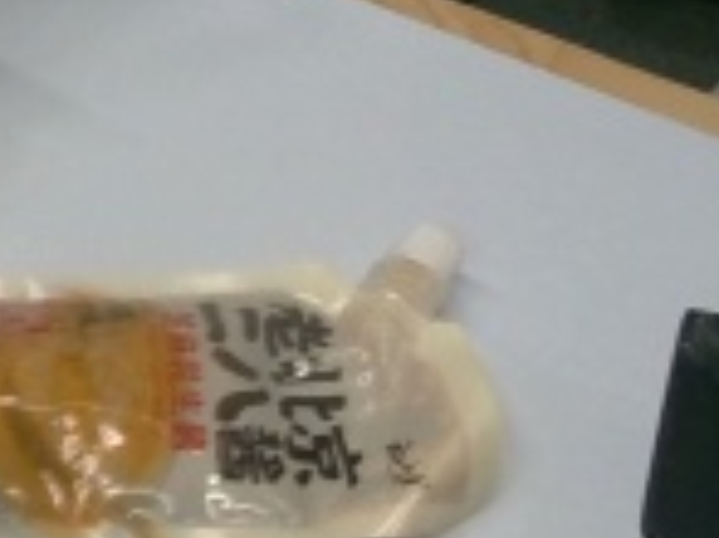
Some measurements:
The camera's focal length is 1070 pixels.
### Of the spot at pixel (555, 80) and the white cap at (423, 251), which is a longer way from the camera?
The spot at pixel (555, 80).

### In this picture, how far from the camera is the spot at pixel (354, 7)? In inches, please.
Around 16.9 inches.

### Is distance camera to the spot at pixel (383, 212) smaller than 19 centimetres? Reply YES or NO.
NO.

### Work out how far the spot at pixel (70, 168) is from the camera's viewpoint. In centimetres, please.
Around 33.7 centimetres.

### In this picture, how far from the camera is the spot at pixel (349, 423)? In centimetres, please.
Around 26.2 centimetres.

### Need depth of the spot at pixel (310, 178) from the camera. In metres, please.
Around 0.347 metres.

